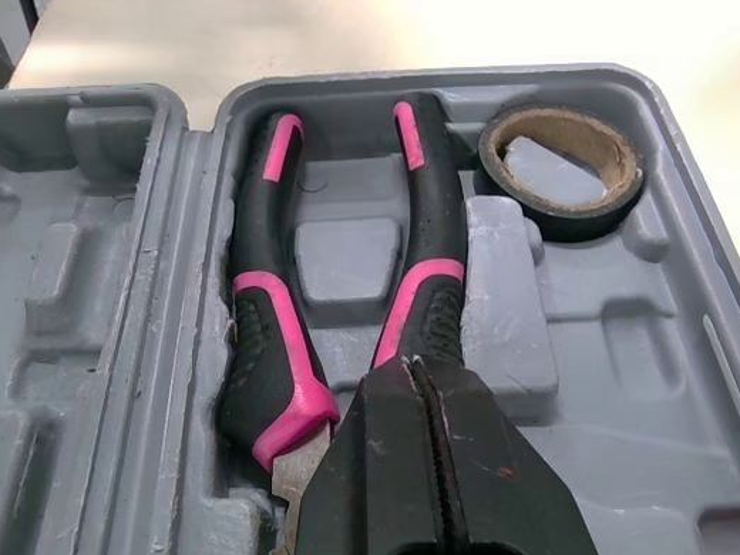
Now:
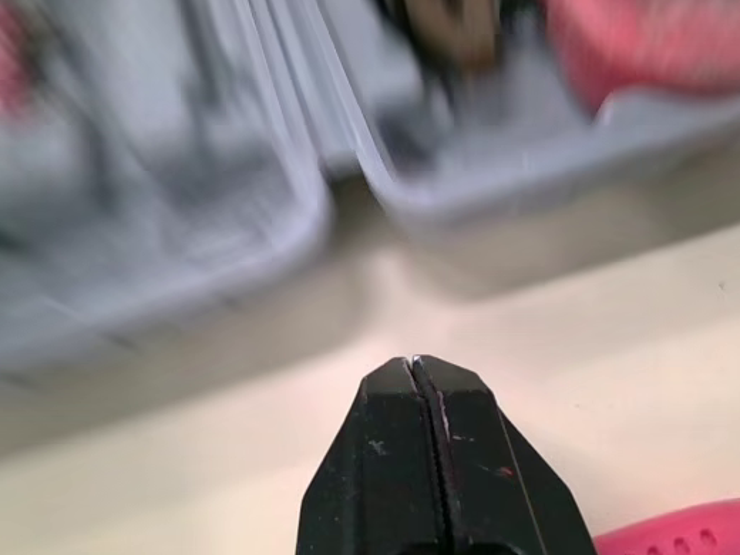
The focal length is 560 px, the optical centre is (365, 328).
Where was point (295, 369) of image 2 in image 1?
out of view
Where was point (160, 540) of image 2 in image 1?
out of view
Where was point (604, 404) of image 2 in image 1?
out of view
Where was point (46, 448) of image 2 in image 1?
out of view
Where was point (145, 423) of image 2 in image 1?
out of view
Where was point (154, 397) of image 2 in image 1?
out of view
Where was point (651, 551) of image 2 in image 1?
out of view
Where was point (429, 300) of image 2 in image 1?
out of view
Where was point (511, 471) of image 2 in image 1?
on the gripper
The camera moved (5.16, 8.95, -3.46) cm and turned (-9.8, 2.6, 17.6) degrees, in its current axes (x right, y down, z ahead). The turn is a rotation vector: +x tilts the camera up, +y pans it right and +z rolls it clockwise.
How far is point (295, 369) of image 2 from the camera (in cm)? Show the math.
Same point in image 1: out of view, so can't triangulate
Depth by eye ≈ 12.2 cm
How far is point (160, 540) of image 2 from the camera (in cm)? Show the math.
Same point in image 1: out of view, so can't triangulate
Depth by eye ≈ 11.6 cm
